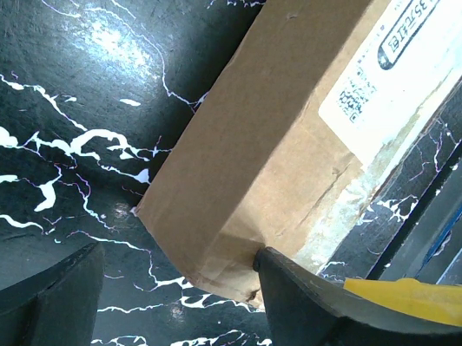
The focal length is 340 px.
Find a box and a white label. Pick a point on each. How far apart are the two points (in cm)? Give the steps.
Box: pixel (331, 86), depth ≈ 12.5 cm
White label: pixel (406, 67), depth ≈ 13.7 cm
Gap in the image plane ≈ 3.8 cm
Depth gap = 13.7 - 12.5 = 1.2 cm
Distance = √(gap in the image plane² + depth gap²) = √(3.8² + 1.2²) = 4.0 cm
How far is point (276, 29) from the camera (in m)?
0.154
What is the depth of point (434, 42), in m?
0.139
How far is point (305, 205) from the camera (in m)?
0.144
